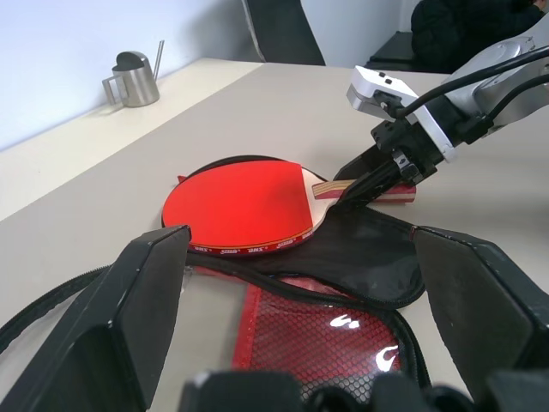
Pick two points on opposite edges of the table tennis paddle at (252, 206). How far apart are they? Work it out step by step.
Real size: about 16.8 cm
Endpoints: (162, 212), (335, 202)
Apparent size = sqrt((335 - 162)^2 + (212 - 202)^2) = 173 px
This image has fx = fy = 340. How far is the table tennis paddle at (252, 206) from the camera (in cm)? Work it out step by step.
Distance from the camera = focal length * real size / apparent size = 340 * 16.8 / 173 = 33.0 cm
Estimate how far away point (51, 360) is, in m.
0.055
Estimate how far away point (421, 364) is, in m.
0.204
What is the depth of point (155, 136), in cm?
52.3
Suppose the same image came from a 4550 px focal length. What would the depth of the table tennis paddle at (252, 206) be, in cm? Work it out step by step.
Distance from the camera = focal length * real size / apparent size = 4550 * 16.8 / 173 = 441.8 cm
